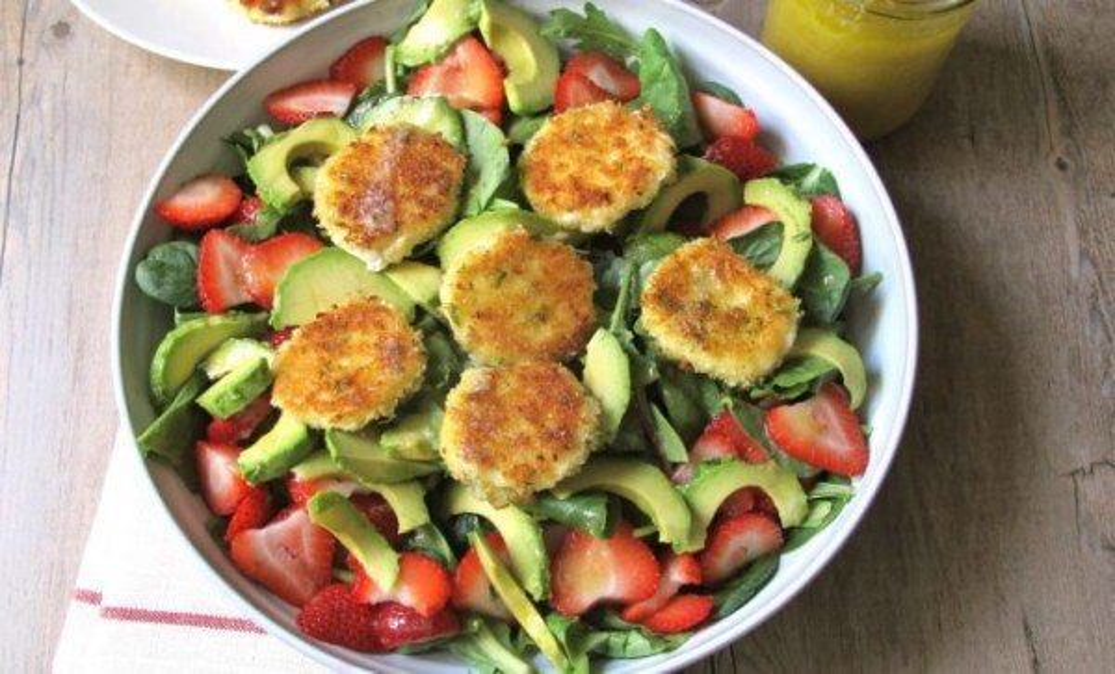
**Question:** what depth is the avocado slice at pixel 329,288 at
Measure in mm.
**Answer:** ~642 mm

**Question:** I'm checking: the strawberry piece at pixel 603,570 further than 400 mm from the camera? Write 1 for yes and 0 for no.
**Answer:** 1

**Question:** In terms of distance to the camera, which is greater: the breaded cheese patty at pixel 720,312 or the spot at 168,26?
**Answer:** the spot at 168,26

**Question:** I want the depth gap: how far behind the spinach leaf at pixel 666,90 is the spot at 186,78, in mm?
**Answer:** ~108 mm

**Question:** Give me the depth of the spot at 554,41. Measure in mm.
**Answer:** ~693 mm

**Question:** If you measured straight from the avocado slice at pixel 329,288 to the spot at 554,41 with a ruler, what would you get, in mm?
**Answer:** ~137 mm

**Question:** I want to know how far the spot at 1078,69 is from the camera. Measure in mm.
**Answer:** ~766 mm

